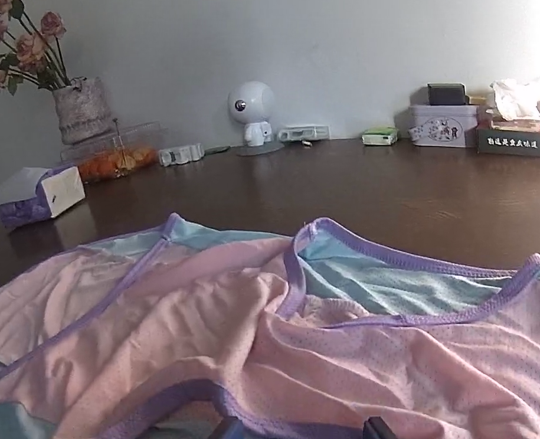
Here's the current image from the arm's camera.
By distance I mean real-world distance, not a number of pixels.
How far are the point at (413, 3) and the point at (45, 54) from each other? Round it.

0.80 metres

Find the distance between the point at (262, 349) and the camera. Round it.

0.22 metres

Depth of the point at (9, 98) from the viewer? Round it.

1.39 metres

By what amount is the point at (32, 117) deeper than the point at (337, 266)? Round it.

1.04 metres

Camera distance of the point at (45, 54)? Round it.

0.91 metres

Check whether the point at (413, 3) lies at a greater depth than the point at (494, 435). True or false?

true

